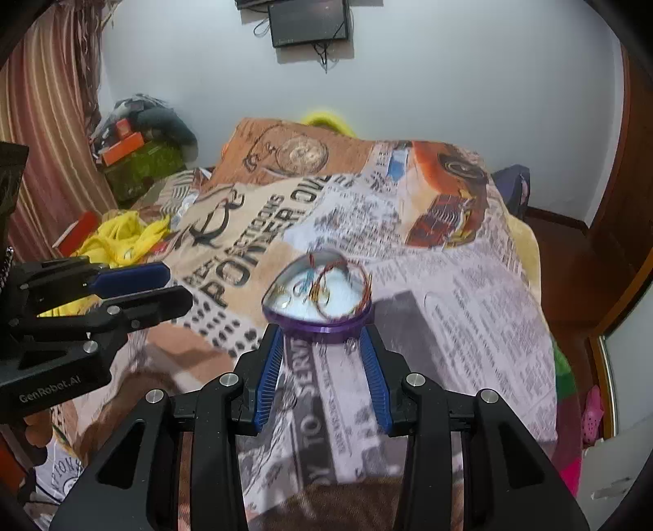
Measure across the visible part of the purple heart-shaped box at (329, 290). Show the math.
Real size: about 9.3 cm
Endpoints: (295, 338), (350, 261)
Size in pixels = sqrt((350 - 295)^2 + (338 - 261)^2) = 95 px
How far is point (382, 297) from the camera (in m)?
0.257
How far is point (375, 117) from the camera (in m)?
1.167
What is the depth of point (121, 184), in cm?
123.9
